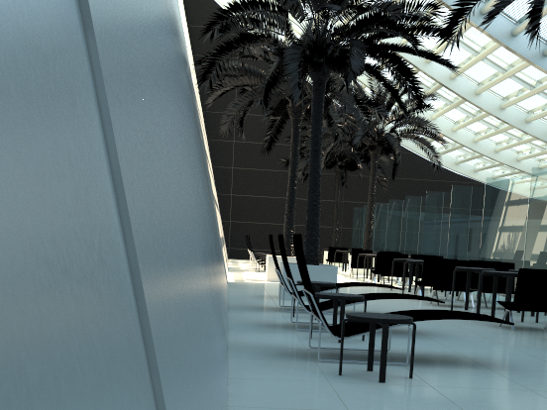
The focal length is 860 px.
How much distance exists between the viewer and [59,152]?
130 cm

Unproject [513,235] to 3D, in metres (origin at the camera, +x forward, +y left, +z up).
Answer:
(18.17, -5.05, -0.64)

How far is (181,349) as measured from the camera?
2626 millimetres

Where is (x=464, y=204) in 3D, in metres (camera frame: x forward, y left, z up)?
(21.66, -4.75, 0.00)

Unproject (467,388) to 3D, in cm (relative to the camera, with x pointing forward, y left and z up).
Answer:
(667, -154, -145)

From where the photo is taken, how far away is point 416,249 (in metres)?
27.3

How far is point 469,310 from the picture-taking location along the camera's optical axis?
15.4 meters

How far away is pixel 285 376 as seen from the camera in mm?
6815

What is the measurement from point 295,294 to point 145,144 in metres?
8.27

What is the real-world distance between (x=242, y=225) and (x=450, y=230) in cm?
2015

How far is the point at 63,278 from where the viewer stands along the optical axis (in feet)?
3.72

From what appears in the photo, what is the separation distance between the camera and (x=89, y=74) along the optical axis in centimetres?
183

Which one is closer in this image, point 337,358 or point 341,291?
point 337,358

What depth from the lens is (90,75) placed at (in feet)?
6.04

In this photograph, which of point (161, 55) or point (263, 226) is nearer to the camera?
point (161, 55)

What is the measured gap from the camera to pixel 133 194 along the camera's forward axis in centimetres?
204

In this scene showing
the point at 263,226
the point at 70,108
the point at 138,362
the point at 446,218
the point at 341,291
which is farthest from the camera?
the point at 263,226

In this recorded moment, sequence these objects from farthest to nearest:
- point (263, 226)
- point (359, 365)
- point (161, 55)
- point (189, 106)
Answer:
point (263, 226)
point (189, 106)
point (359, 365)
point (161, 55)

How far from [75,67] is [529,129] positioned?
93.9 feet

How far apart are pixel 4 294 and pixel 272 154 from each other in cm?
4033

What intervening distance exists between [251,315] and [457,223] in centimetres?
1076

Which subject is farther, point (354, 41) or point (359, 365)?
point (354, 41)

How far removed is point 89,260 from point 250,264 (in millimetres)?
31157
